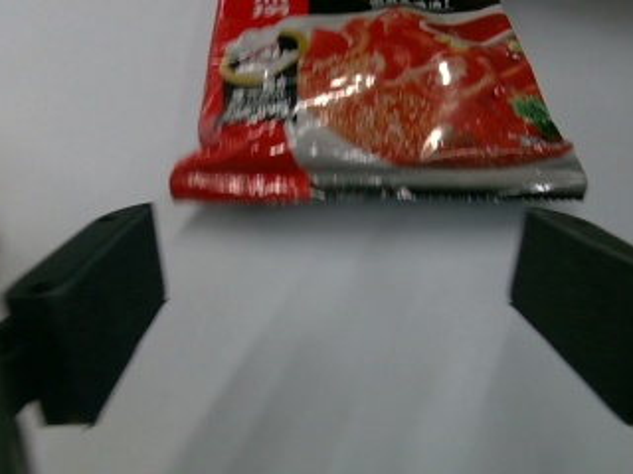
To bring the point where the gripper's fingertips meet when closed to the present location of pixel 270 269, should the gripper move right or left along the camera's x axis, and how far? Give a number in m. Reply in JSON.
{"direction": "left", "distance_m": 0.025}

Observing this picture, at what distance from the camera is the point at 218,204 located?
0.179 meters

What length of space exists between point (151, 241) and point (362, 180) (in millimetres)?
89

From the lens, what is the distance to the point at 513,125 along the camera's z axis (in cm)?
17.1

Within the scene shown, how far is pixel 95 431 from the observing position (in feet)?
0.425

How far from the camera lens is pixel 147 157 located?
193 millimetres

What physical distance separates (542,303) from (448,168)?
0.272 ft

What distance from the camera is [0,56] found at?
234 mm

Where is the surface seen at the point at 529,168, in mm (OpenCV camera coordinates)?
(82, -26, 167)

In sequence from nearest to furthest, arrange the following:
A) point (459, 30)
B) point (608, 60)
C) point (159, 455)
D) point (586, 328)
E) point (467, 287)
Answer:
point (586, 328) < point (159, 455) < point (467, 287) < point (459, 30) < point (608, 60)

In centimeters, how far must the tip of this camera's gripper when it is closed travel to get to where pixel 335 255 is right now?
5.5

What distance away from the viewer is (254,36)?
0.194 meters

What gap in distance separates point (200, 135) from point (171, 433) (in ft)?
0.366

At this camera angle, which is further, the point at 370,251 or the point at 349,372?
the point at 370,251

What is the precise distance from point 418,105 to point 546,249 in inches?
3.93

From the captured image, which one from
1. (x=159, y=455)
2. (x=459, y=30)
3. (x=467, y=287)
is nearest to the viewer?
(x=159, y=455)

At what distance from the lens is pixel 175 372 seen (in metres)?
0.140

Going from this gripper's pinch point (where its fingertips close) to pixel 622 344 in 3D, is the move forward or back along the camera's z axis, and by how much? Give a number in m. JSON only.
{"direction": "back", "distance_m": 0.039}

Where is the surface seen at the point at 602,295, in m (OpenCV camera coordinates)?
(0.051, 0.010, 0.077)

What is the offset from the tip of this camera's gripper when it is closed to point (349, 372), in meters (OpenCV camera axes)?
(0.003, 0.043, 0.030)

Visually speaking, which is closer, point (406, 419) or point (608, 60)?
point (406, 419)

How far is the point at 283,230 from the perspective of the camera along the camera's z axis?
17.2cm

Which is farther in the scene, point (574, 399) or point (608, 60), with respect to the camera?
point (608, 60)

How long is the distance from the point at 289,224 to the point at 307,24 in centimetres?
9.5

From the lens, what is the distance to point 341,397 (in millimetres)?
137

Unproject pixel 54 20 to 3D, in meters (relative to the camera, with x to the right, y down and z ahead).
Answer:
(-0.158, -0.131, 0.254)

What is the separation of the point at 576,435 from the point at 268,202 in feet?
0.418
